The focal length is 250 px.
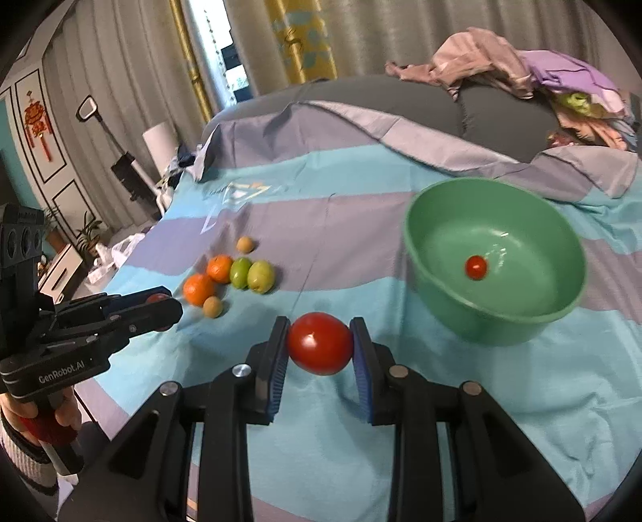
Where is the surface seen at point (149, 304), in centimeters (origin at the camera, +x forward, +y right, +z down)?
(12.7, -11.0, 2.7)

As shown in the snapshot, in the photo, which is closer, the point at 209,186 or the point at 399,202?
the point at 399,202

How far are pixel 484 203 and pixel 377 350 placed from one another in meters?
0.272

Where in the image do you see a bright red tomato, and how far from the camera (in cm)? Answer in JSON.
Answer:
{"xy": [320, 343], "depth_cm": 9.8}

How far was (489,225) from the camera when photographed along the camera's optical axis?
0.267 meters

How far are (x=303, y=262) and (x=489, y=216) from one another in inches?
10.15

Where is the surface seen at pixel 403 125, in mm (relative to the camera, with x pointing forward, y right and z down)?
(455, 175, -296)

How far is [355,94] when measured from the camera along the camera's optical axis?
19.19 inches

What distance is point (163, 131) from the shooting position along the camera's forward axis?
3.029 feet

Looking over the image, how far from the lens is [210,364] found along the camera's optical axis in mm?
231

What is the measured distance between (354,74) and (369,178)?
682 mm

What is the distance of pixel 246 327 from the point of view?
10.68 inches

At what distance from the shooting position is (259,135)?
1.873 ft

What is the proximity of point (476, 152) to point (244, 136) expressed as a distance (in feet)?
1.886

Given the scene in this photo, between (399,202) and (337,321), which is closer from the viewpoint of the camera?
(337,321)

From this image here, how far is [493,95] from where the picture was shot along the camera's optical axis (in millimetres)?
365

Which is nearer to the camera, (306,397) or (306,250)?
(306,397)

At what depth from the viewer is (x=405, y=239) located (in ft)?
0.672
